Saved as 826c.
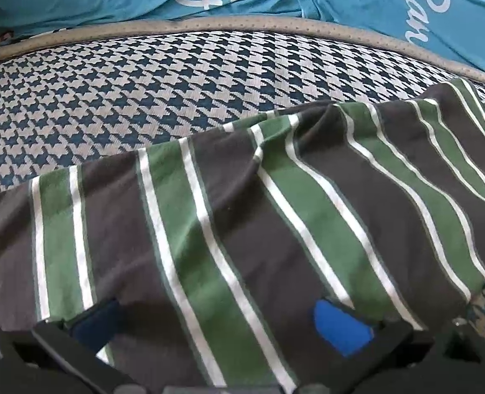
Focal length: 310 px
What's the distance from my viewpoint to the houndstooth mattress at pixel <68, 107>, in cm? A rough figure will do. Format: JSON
{"result_cm": 24}
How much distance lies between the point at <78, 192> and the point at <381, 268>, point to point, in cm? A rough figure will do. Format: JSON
{"result_cm": 19}
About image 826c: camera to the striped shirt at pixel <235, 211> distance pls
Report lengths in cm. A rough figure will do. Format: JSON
{"result_cm": 18}
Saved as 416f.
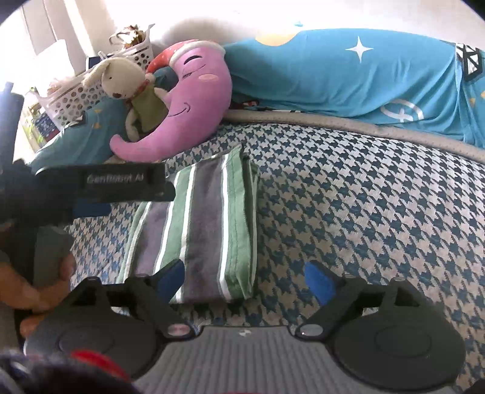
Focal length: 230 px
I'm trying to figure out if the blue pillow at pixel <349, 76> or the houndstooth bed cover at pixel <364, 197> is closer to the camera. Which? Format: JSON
{"result": "houndstooth bed cover"}
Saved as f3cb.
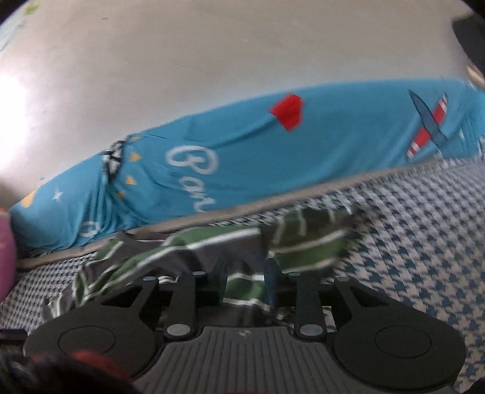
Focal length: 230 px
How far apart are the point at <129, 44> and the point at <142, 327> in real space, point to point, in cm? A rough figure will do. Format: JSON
{"result_cm": 51}
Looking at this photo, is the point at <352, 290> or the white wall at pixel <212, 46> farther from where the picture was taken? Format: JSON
{"result": "white wall at pixel <212, 46>"}
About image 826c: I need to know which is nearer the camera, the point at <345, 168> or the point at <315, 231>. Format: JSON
{"result": "point at <315, 231>"}
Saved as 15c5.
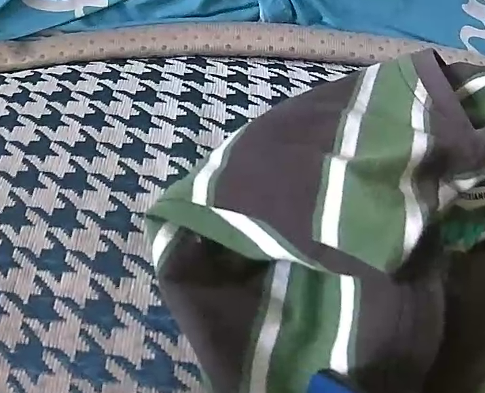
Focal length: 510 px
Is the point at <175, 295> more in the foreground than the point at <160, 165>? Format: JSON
{"result": true}
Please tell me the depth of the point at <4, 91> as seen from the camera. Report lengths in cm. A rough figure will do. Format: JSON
{"result_cm": 28}
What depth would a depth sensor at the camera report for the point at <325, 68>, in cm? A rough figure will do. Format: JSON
{"result_cm": 31}
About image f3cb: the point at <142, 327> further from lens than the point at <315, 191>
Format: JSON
{"result": false}
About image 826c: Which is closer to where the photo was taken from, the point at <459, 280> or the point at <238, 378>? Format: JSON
{"result": "point at <238, 378>"}
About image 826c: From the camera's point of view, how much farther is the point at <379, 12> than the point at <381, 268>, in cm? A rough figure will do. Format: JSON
{"result_cm": 17}
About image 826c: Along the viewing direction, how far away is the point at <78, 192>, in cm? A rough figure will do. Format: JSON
{"result_cm": 18}
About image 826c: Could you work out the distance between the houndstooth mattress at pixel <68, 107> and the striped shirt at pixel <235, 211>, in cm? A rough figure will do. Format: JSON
{"result_cm": 19}
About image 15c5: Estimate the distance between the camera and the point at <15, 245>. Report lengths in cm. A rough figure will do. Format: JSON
{"result_cm": 20}
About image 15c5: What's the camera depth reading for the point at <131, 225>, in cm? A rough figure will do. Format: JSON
{"result_cm": 22}
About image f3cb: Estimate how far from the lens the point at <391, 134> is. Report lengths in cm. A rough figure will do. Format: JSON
{"result_cm": 35}
